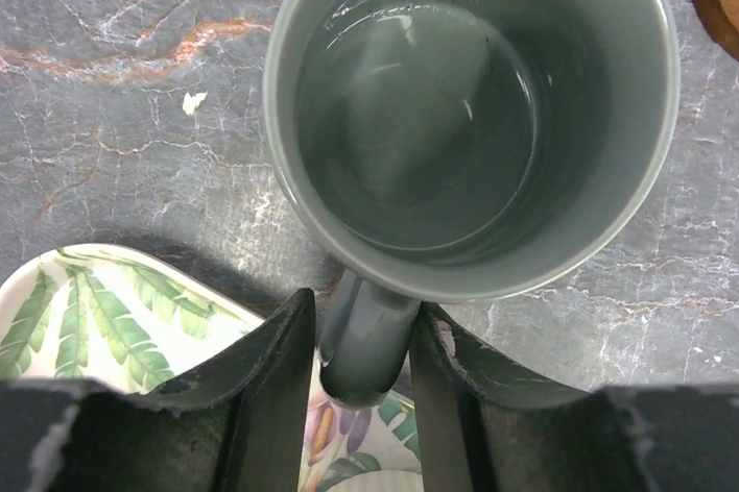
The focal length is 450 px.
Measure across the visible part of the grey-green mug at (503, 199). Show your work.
Physical size: about 6.5 cm
Opposite edges: (289, 199), (643, 199)
Size in pixels = 643 - 289 = 354 px
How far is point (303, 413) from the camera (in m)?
0.120
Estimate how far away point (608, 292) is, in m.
0.193
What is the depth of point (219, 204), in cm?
18.0
